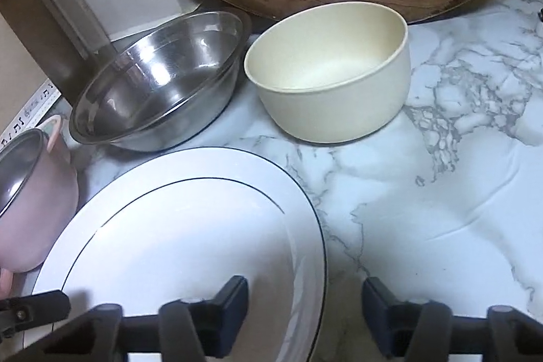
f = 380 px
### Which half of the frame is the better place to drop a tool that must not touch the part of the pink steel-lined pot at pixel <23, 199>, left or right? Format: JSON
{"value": "right"}

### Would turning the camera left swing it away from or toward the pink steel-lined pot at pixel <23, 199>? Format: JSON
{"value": "toward"}

